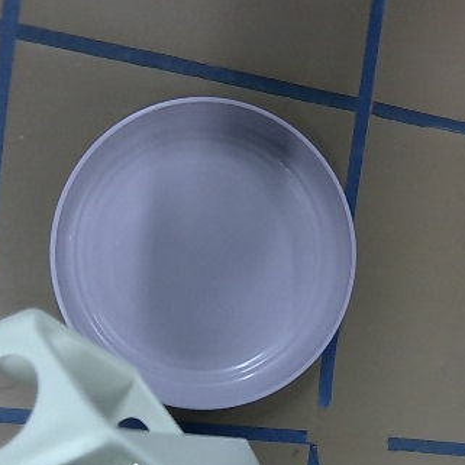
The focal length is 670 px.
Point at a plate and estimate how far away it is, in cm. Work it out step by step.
Position in the image: (203, 239)
Opposite edges: (88, 149), (325, 344)
Size in the image = √((325 − 88)² + (344 − 149)²) = 307 px
Real size ≈ 19.8 cm
Depth = focal length × real size ÷ size in the image = 670 × 19.8 ÷ 307 = 43.2 cm
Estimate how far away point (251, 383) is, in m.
0.453
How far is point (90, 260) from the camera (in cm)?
42.7
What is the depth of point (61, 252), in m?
0.413
